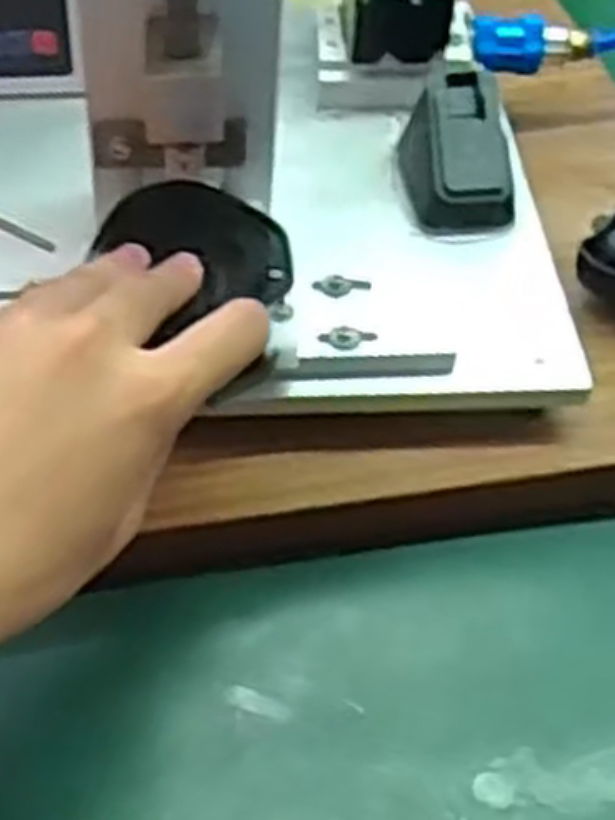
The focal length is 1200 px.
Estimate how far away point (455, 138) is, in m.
0.491
